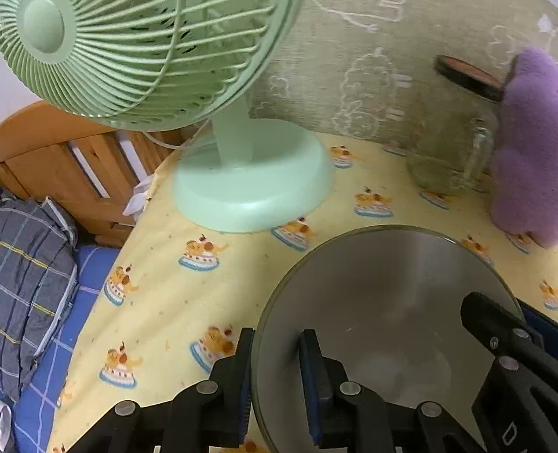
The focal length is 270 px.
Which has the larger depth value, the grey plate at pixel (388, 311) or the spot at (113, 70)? The grey plate at pixel (388, 311).
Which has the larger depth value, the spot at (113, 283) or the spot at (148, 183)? The spot at (148, 183).
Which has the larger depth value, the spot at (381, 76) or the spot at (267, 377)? The spot at (381, 76).
